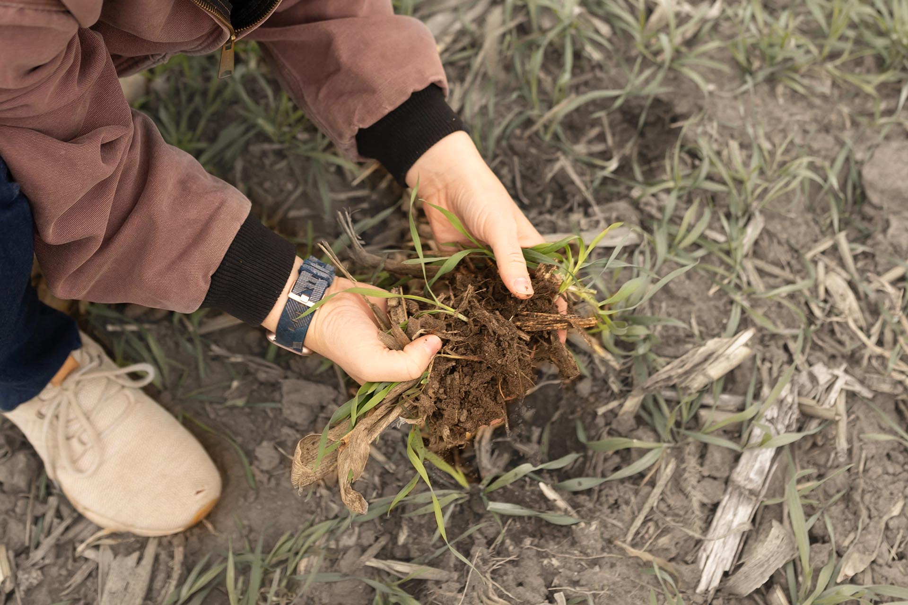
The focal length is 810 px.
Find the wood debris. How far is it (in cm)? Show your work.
Position in the image: (744, 492)
Edges: (698, 592), (793, 381)
Apparent span = √((793 - 698)² + (592 - 381)²) = 231 px
Real span ≈ 19.8 cm
Distance = focal length × real span / apparent span = 810 × 19.8 / 231 = 69.4 cm
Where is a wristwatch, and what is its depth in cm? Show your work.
Position in the image: (301, 305)
Edges: (285, 348), (319, 260)
Apparent span = √((319 - 285)² + (348 - 260)²) = 94 px
Real span ≈ 7.7 cm
Distance = focal length × real span / apparent span = 810 × 7.7 / 94 = 66.4 cm
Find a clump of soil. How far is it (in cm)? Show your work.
Position in the image: (486, 350)
Edges: (430, 446), (544, 265)
Apparent span = √((544 - 430)² + (446 - 265)²) = 214 px
Real span ≈ 16.9 cm
Distance = focal length × real span / apparent span = 810 × 16.9 / 214 = 64.0 cm
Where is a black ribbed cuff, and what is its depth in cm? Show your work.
Position in the image: (251, 273)
Edges: (232, 315), (271, 230)
Apparent span = √((271 - 232)² + (315 - 230)²) = 94 px
Real span ≈ 7.3 cm
Distance = focal length × real span / apparent span = 810 × 7.3 / 94 = 62.9 cm
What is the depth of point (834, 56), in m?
0.877
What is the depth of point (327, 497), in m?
0.711
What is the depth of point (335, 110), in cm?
70.4
